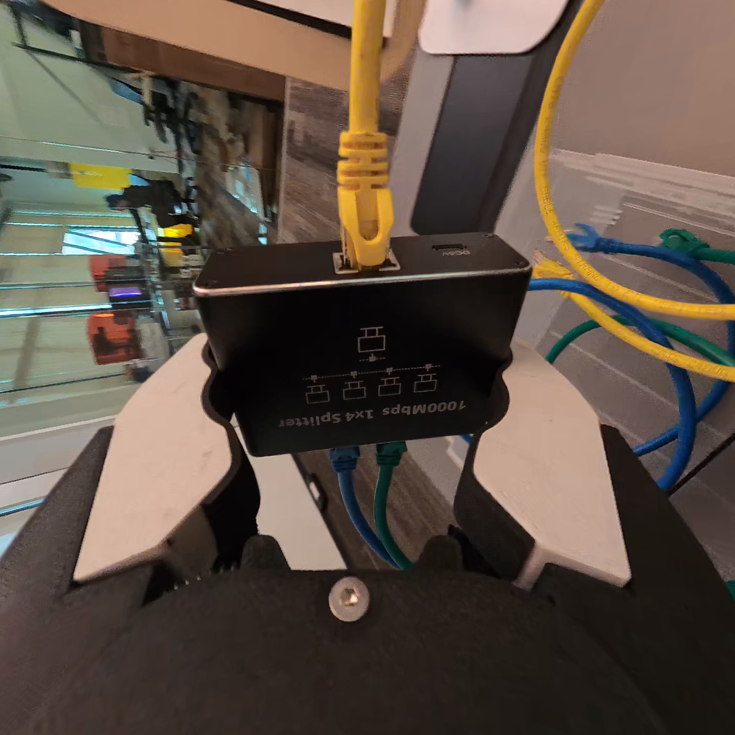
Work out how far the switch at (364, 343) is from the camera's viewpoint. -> 0.10 metres.
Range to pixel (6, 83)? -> 4.09 metres.
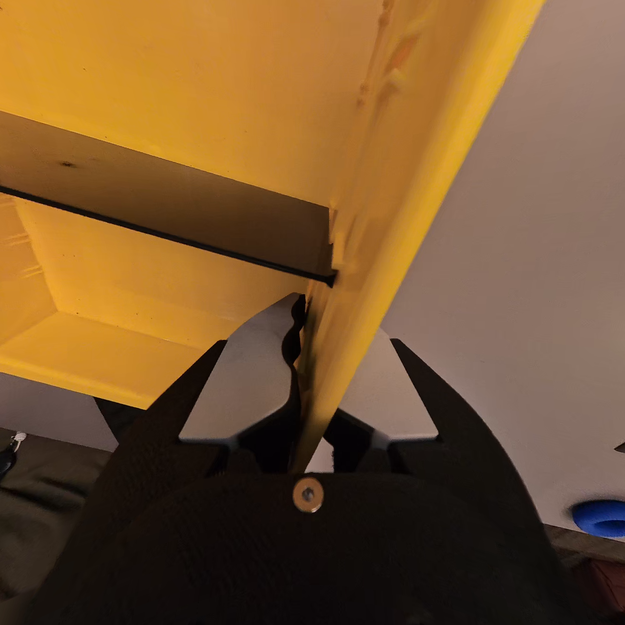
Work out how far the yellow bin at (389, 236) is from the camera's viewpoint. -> 0.05 metres.
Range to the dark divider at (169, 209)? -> 0.09 metres.
